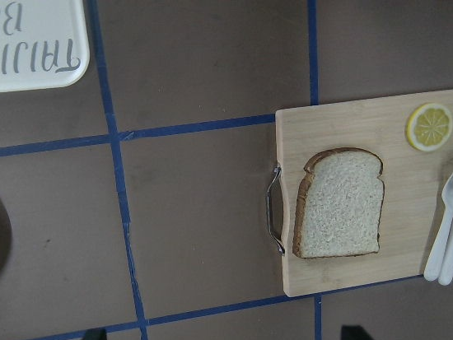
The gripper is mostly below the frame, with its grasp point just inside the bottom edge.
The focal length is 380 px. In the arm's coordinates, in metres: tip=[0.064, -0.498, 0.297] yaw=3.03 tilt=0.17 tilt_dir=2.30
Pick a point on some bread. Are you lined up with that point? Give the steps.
Bread: at (342, 188)
Where the gripper would land: (171, 196)
Gap right in the picture: about 0.201 m
Gap up in the picture: about 0.006 m
Picture right, in the arm's axes = (cos(yaw), sin(yaw)) = (cos(3.03), sin(3.03)) = (-0.994, 0.111)
Picture up, in the arm's axes = (-sin(yaw), cos(yaw)) = (-0.111, -0.994)
Move = gap right * picture right + gap up * picture up = 0.201 * (-0.994, 0.111) + 0.006 * (-0.111, -0.994) = (-0.200, 0.016) m
New position = tip + move = (0.064, -0.498) + (-0.200, 0.016) = (-0.136, -0.482) m
Distance to move = sqrt((-0.200)^2 + 0.016^2) = 0.201 m
Lined up (within 0.02 m)? 0.201 >= 0.02, so no
